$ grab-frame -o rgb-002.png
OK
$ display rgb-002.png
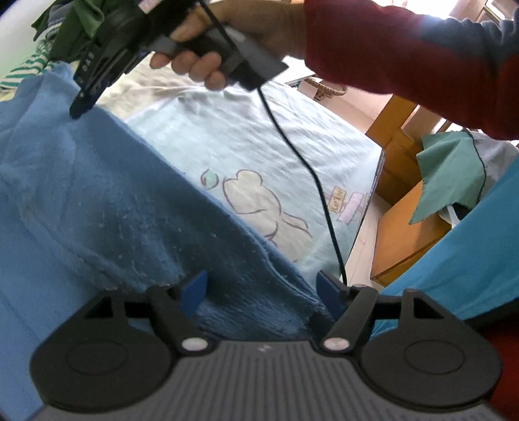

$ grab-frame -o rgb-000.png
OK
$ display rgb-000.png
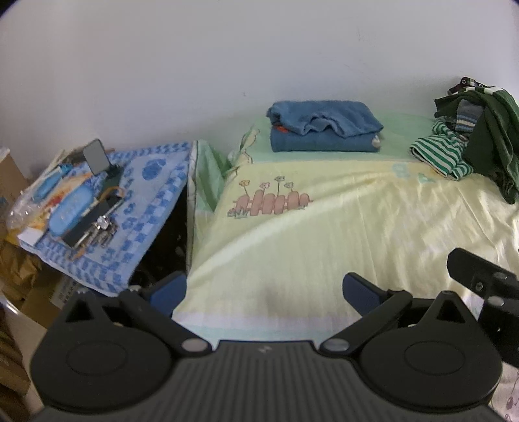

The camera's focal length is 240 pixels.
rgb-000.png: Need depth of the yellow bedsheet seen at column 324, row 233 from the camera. Around 31.6 centimetres
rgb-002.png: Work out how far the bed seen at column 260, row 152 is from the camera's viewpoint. Around 25.7 centimetres
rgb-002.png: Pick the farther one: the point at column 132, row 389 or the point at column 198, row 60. The point at column 198, row 60
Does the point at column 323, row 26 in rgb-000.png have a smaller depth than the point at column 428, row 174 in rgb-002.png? Yes
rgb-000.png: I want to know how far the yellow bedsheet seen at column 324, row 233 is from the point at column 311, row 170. Around 14.4 centimetres
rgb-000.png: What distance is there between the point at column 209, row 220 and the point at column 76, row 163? Around 61.7 centimetres
